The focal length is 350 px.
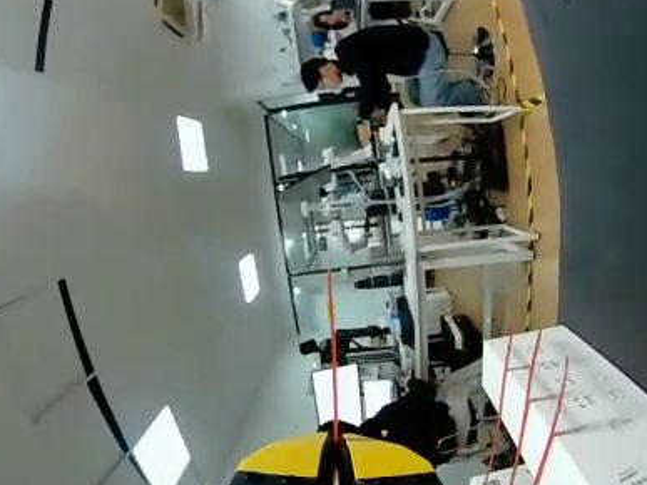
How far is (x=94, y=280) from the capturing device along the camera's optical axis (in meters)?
1.897

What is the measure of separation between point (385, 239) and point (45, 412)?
3.175 meters

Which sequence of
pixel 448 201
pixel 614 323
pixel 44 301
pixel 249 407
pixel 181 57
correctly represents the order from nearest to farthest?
1. pixel 614 323
2. pixel 44 301
3. pixel 448 201
4. pixel 181 57
5. pixel 249 407

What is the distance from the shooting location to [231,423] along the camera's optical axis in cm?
353.7

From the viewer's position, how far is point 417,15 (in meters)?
2.803

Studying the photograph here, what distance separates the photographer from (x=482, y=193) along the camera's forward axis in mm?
2454

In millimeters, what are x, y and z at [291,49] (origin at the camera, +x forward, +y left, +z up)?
(4166, 433, 2568)

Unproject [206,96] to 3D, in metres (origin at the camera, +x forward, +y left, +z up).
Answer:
(3.937, 1.437, 1.832)

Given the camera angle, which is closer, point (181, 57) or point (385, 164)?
point (385, 164)

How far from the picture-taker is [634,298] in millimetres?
216

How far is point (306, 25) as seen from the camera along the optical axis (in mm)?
3940

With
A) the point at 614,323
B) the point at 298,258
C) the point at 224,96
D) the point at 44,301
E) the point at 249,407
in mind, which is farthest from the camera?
the point at 298,258

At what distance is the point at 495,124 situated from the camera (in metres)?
1.981

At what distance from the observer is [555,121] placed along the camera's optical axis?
0.318 m

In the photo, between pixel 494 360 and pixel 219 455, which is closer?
pixel 494 360

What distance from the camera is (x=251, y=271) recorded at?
5.038 metres

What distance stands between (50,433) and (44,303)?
2.293ft

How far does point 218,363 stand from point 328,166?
2582mm

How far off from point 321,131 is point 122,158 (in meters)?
4.140

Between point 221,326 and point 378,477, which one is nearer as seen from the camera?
point 378,477

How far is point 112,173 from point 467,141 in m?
2.740

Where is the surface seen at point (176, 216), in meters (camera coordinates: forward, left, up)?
(3.097, 1.370, 0.267)

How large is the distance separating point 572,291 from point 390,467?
0.368 meters
